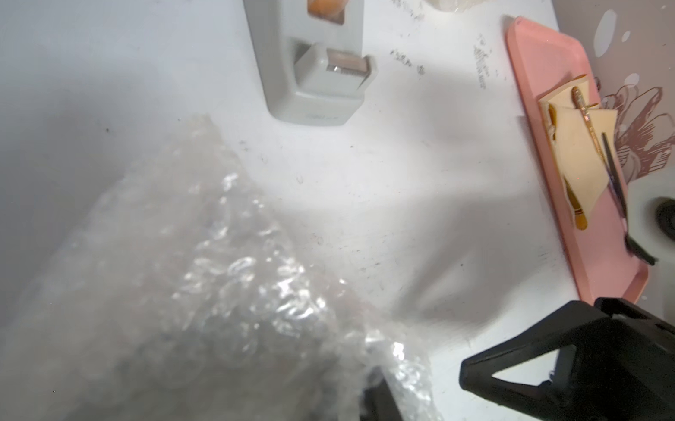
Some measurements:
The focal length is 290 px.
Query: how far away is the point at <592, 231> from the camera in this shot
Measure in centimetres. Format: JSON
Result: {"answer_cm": 37.4}
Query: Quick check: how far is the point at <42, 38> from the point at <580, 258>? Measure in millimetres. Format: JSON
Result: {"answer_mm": 446}
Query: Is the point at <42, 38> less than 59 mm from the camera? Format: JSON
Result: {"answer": false}
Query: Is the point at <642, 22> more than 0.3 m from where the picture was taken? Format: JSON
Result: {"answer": true}
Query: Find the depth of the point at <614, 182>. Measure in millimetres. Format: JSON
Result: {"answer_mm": 448}
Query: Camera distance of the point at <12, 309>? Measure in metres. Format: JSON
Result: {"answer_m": 0.096}
